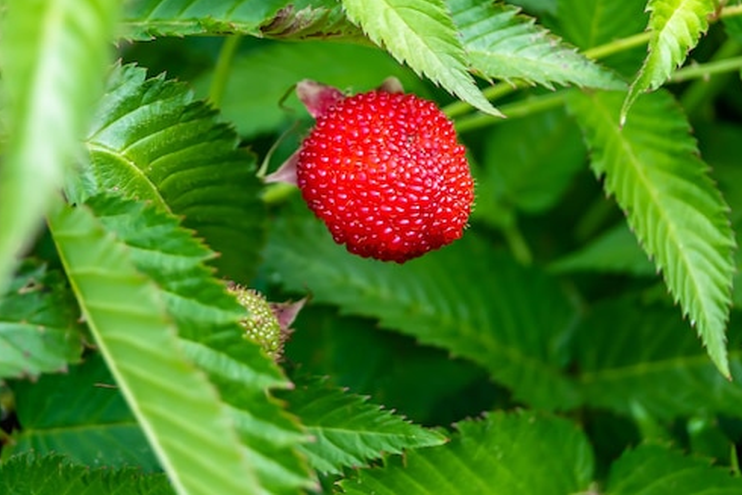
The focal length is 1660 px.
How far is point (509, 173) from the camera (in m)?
0.261
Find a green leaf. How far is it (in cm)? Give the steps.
Location: (444, 305)
Edges: (271, 241), (562, 350)
Apparent size = sqrt((562 - 271)**2 + (350 - 241)**2) = 311 px
Real size ~ 4.5 cm
Distance from the camera = focal length * real size / apparent size = 1660 * 4.5 / 311 = 24.0 cm
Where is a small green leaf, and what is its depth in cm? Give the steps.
Location: (665, 202)
Edges: (614, 93), (726, 374)
Apparent size = sqrt((726 - 614)**2 + (374 - 93)**2) = 302 px
Real size ~ 3.8 cm
Distance from the camera = focal length * real size / apparent size = 1660 * 3.8 / 302 = 20.9 cm
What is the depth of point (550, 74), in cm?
19.5
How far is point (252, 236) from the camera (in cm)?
20.1
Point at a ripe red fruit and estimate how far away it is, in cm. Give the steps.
Location: (385, 174)
Edges: (302, 96), (455, 239)
Apparent size = sqrt((455 - 302)**2 + (239 - 96)**2) = 209 px
Real size ~ 2.4 cm
Distance from the camera = focal length * real size / apparent size = 1660 * 2.4 / 209 = 19.1 cm
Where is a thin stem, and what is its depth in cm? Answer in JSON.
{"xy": [223, 70], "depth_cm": 22.4}
